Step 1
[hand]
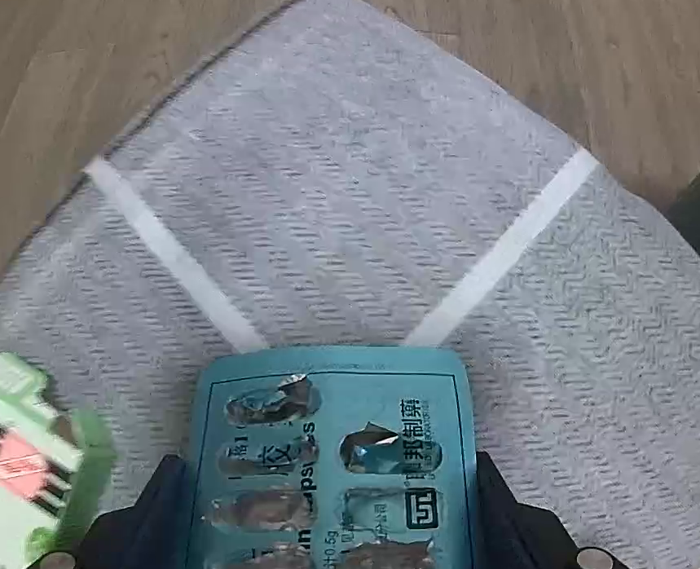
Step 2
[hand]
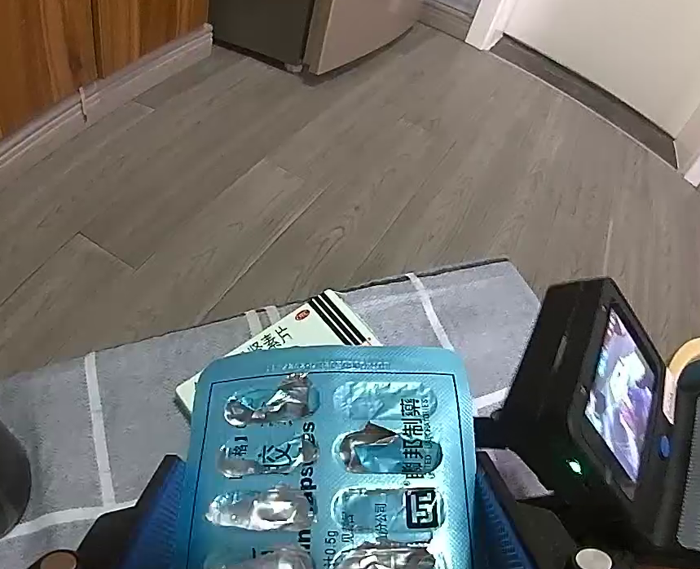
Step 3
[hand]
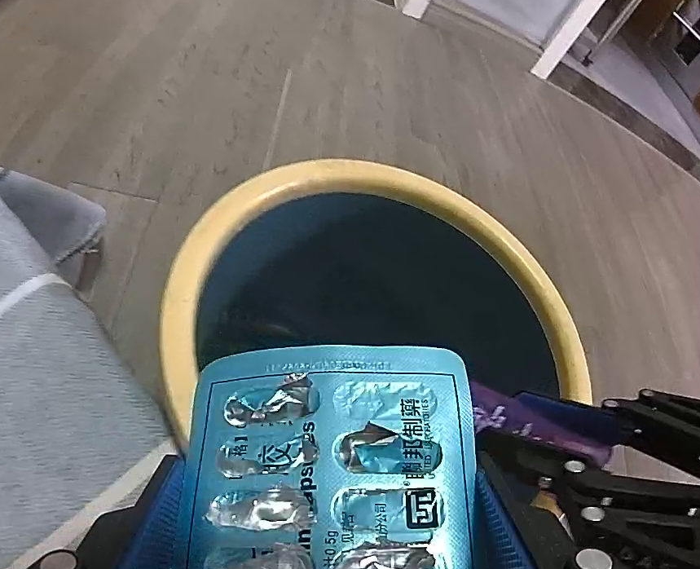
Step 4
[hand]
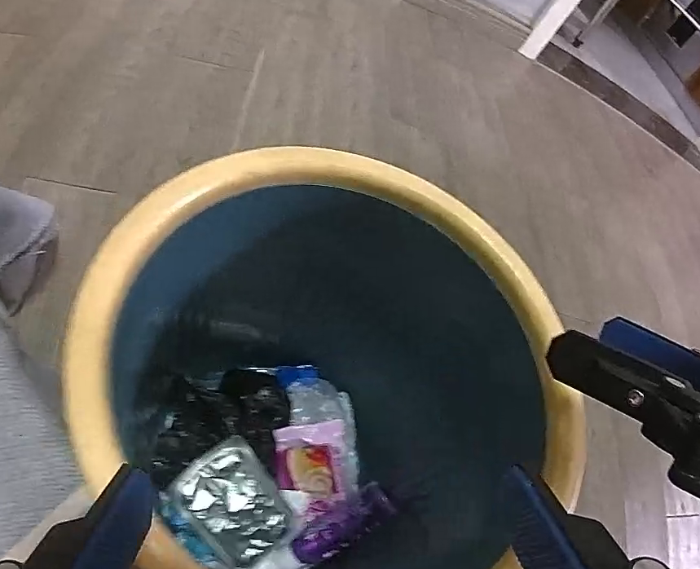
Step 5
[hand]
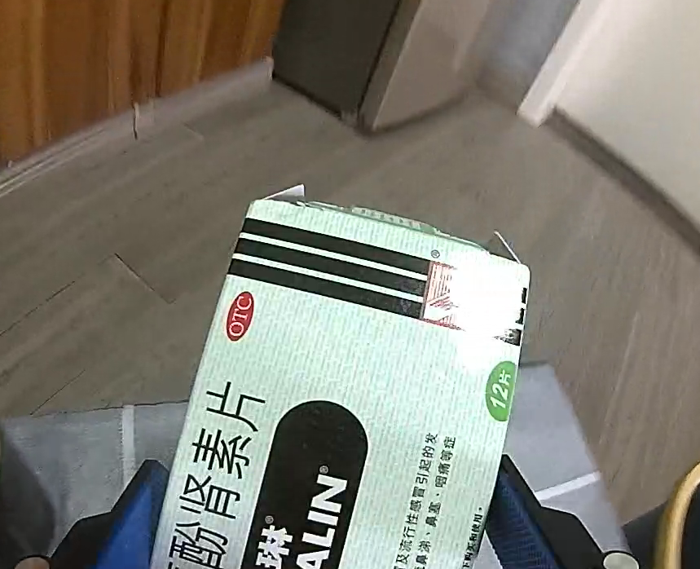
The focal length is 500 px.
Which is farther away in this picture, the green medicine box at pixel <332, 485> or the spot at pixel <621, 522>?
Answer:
the spot at pixel <621, 522>
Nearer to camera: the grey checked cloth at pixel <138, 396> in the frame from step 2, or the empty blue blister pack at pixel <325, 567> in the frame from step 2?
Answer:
the empty blue blister pack
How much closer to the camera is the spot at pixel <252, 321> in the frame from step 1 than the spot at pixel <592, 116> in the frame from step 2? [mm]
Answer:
1143 millimeters
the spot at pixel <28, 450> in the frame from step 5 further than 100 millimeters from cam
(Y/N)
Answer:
Y
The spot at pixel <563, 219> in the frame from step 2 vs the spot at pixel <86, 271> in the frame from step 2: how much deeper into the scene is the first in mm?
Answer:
about 303 millimeters
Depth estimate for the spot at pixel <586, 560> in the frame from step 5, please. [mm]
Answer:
about 70 millimeters
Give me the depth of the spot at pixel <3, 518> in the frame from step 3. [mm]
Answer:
about 169 millimeters
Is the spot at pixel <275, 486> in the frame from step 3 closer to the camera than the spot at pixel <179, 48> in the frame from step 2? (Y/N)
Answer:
Y
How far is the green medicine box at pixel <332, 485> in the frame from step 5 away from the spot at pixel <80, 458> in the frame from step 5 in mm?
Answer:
about 241 millimeters
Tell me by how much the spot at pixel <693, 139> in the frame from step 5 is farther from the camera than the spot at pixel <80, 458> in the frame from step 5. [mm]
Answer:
about 1035 millimeters
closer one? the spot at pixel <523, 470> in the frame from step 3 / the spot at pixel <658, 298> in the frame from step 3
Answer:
the spot at pixel <523, 470> in the frame from step 3
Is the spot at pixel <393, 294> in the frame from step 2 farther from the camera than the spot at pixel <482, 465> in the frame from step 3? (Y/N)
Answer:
Y
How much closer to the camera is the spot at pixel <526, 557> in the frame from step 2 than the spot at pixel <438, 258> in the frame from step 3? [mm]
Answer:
294 millimeters
